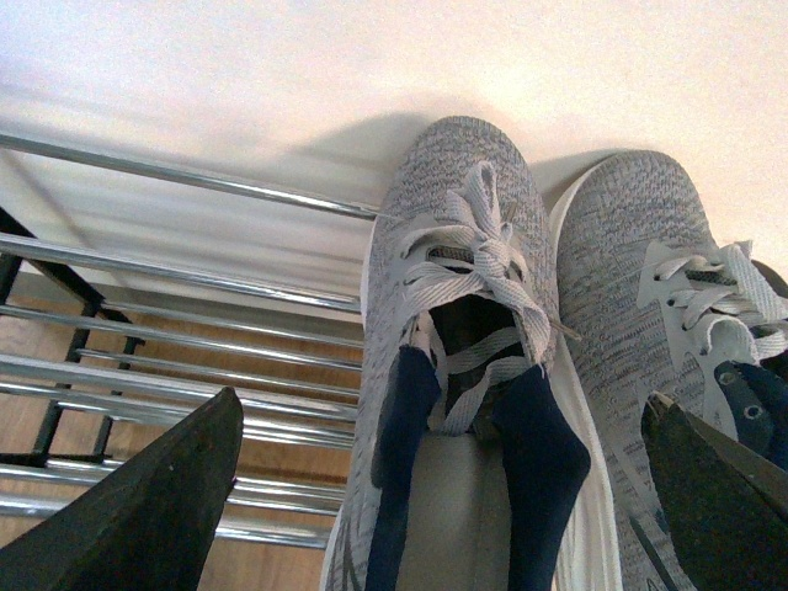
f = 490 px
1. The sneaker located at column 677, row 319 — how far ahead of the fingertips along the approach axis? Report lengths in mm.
91 millimeters
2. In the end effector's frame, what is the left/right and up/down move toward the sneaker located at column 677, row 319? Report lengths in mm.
107 millimeters right; 36 millimeters down
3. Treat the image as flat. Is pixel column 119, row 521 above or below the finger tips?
below
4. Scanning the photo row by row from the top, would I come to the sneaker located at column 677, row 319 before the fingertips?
yes
